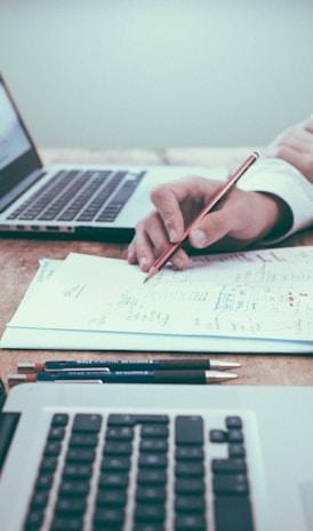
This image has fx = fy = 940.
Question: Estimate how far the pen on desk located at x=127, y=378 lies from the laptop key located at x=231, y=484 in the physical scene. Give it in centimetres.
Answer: About 12.2 cm

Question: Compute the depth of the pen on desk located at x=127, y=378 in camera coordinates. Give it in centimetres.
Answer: About 61.4 cm

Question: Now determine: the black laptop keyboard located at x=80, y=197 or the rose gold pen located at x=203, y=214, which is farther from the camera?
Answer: The black laptop keyboard

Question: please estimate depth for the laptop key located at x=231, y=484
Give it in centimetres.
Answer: About 52.0 cm

